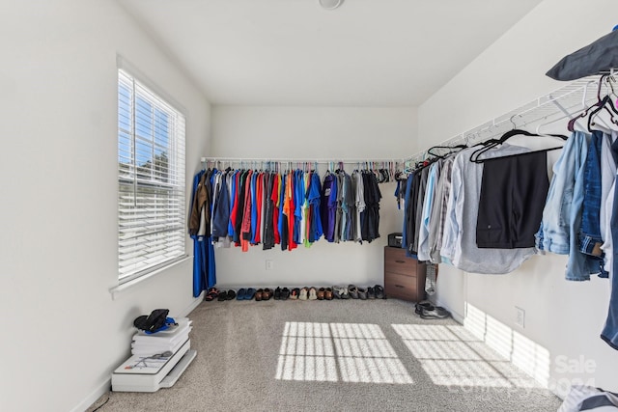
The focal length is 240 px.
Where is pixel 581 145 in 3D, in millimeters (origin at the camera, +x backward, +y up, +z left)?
(-1028, 256, -1147)

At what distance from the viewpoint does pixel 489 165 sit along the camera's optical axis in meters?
1.54

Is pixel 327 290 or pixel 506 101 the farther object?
pixel 327 290

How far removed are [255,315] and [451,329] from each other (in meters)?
1.96

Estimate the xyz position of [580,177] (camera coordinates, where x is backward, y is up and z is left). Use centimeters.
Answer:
(-100, 12, -111)

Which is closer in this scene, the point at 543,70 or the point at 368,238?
the point at 543,70

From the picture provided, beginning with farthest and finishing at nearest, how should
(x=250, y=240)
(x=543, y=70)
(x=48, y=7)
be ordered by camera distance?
(x=250, y=240)
(x=543, y=70)
(x=48, y=7)

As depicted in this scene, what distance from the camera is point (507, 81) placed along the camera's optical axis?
187cm

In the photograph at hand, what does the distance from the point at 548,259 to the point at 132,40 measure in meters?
3.22

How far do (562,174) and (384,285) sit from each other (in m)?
2.39

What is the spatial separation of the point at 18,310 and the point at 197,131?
2.28m

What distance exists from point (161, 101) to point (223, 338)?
2201 mm

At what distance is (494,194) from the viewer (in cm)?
149

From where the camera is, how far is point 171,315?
238 centimetres

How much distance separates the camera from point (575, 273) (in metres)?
0.99

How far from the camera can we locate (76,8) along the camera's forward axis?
1353 millimetres

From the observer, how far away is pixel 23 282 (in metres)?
1.10

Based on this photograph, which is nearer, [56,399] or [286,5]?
[56,399]

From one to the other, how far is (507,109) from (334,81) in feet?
5.19

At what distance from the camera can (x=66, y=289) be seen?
1287mm

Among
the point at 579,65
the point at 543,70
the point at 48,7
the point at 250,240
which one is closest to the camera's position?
the point at 579,65

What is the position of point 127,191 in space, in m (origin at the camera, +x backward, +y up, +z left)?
(-1.79, 0.11, 1.32)

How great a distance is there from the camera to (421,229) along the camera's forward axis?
195cm
